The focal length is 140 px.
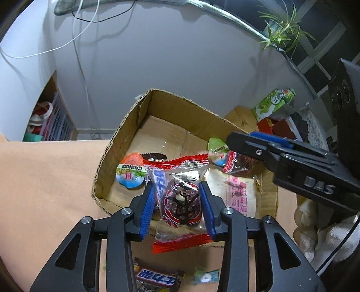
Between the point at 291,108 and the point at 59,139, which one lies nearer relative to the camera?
the point at 59,139

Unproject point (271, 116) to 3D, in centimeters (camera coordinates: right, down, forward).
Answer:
(56.4, -20.0, 67.8)

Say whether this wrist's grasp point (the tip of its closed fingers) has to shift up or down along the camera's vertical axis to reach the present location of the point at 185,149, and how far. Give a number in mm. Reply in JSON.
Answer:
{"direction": "up", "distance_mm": 34}

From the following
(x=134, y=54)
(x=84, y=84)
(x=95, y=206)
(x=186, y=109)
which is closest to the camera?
(x=95, y=206)

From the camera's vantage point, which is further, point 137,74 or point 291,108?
point 291,108

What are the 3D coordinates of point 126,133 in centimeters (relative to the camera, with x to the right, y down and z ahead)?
(-6.5, -2.1, 16.7)

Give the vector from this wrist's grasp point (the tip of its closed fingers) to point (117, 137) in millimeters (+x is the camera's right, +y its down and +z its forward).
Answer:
(-65, -47, 7)

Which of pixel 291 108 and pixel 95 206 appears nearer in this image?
pixel 95 206

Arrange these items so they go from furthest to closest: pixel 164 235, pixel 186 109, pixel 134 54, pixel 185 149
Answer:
pixel 134 54 > pixel 185 149 > pixel 186 109 > pixel 164 235

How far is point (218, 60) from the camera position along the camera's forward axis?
45.8cm

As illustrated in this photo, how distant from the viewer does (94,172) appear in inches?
6.60

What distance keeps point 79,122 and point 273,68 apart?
1132 millimetres

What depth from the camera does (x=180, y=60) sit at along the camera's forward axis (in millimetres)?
458

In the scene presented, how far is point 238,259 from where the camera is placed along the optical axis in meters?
0.040

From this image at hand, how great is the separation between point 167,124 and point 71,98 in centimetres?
62.1

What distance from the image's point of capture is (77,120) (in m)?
0.678

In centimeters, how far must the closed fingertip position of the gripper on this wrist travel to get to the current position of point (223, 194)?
8.5

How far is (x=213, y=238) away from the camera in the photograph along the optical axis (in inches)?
2.44

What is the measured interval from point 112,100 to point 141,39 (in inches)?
13.86

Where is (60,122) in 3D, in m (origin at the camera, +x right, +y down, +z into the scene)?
(-0.609, -0.139, 0.517)

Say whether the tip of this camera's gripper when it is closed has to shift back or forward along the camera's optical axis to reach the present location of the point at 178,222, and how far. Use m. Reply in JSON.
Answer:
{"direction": "back", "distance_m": 0.040}

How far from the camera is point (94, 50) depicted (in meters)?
0.332

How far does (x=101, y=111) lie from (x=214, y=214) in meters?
0.779

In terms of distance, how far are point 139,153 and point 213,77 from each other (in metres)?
0.529

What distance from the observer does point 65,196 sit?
138 millimetres

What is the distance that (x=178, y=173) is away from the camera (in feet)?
0.343

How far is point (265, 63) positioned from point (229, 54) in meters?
0.199
